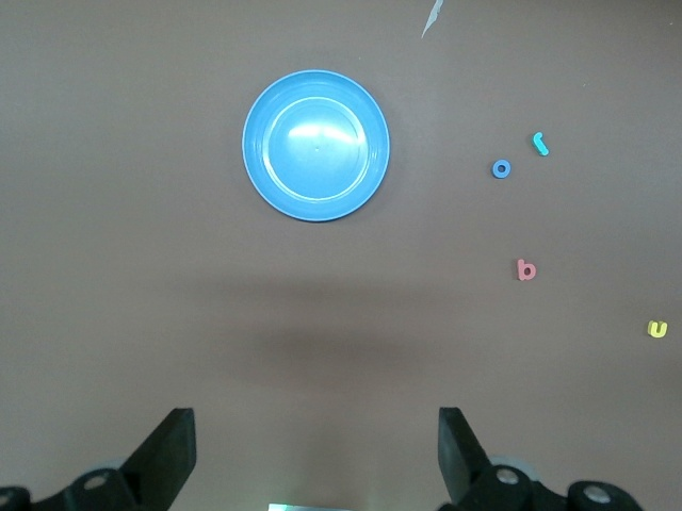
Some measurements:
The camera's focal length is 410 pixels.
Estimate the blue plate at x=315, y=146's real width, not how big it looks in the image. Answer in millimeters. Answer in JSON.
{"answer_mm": 197}
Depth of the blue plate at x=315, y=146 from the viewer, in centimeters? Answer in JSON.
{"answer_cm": 57}
